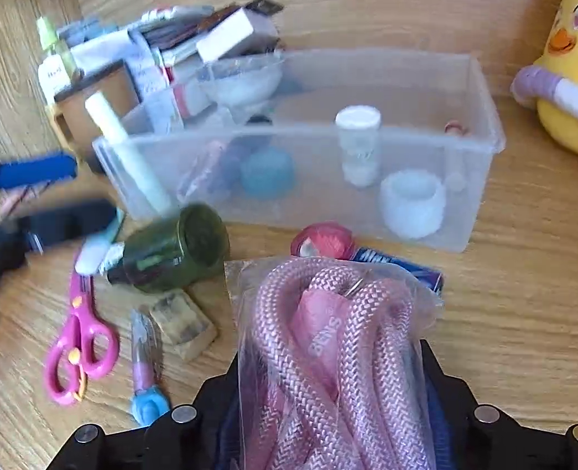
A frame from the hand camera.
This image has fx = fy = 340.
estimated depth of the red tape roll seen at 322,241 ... 0.190 m.
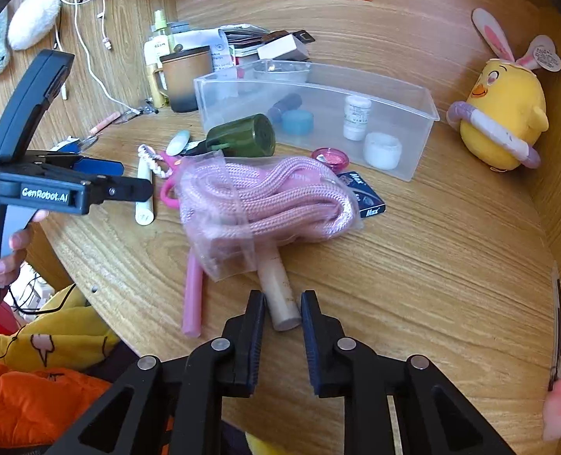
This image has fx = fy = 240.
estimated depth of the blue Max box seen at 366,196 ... 0.181 m.
